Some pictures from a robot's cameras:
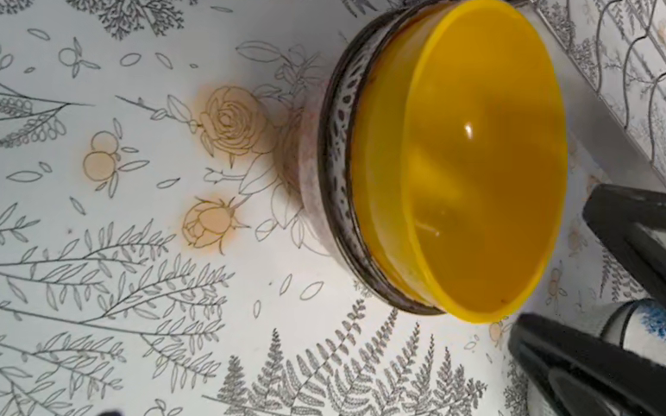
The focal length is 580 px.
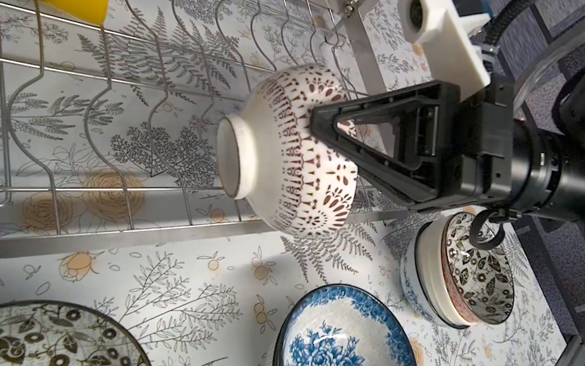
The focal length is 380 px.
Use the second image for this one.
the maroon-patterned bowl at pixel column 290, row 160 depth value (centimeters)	22
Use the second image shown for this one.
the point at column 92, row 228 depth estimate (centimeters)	30
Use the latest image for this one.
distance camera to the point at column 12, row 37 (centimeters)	33
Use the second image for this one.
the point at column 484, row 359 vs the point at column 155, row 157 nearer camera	point at column 155, row 157
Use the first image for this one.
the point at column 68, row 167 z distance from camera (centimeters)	21
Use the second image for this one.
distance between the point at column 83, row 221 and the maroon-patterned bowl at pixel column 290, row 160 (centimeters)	17
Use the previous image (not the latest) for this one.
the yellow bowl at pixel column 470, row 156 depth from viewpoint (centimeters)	25
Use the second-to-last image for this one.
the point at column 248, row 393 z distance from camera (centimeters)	25
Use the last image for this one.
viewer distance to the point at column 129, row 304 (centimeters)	29
